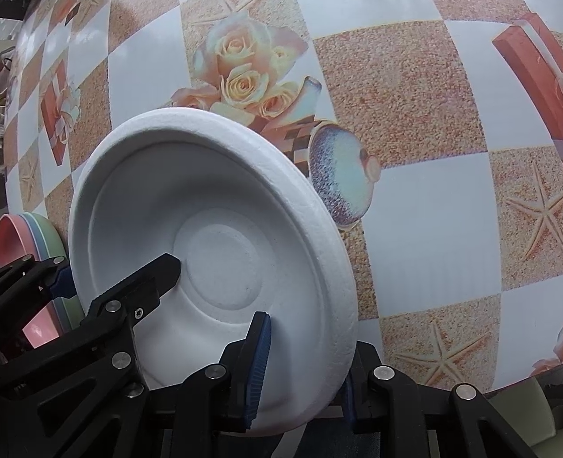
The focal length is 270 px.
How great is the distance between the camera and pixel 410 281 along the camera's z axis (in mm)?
108

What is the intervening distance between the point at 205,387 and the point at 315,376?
0.034 meters

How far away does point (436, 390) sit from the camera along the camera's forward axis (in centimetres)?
6.3

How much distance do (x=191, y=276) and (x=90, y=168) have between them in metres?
0.072

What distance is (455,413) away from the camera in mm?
50

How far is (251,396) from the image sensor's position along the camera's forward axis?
6.8 centimetres

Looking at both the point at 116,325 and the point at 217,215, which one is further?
the point at 217,215

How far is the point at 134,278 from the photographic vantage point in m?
0.102

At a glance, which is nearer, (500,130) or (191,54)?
(500,130)

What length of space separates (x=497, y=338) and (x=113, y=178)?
0.191 meters

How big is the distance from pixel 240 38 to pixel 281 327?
13.6 centimetres

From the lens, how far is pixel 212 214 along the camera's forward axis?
121 millimetres

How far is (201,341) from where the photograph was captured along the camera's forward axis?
0.439ft

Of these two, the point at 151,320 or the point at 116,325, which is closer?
the point at 116,325

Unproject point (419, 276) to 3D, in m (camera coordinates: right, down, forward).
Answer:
(0.059, 0.020, 0.107)

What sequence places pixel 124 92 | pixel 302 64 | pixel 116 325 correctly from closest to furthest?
pixel 116 325
pixel 302 64
pixel 124 92

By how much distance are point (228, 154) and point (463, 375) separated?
5.79 inches

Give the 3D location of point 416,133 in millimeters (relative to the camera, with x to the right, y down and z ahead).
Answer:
(54, -40, 97)

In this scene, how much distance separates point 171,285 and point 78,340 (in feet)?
0.193

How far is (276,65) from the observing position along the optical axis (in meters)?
0.107

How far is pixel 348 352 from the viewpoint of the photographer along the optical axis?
67mm

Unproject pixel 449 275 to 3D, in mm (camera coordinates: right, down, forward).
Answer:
(73, 19, 102)

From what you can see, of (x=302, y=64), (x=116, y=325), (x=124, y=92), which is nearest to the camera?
(x=116, y=325)
